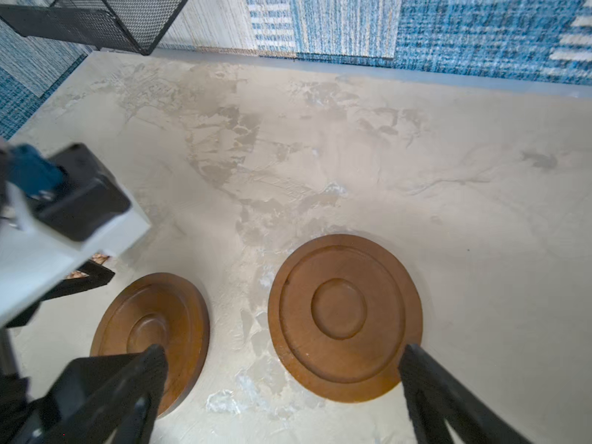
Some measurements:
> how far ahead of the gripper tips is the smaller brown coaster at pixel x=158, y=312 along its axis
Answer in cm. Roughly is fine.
10cm
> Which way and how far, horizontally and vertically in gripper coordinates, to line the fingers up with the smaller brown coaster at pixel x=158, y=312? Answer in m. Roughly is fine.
0.11m to the left, 0.08m down
